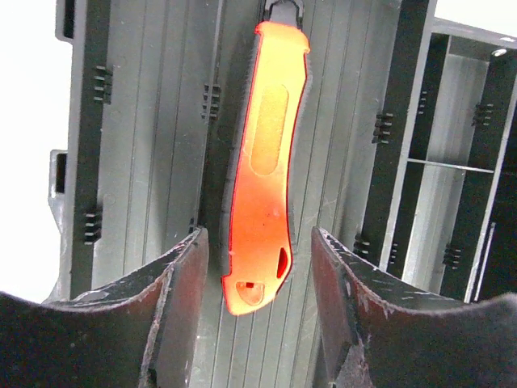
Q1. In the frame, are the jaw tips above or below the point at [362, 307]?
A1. The jaw tips appear above the point at [362, 307] in the frame.

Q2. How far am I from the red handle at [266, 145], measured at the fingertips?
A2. 4.3 cm, roughly.

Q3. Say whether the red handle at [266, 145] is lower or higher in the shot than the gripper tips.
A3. In the shot, the red handle at [266, 145] appears higher than the gripper tips.

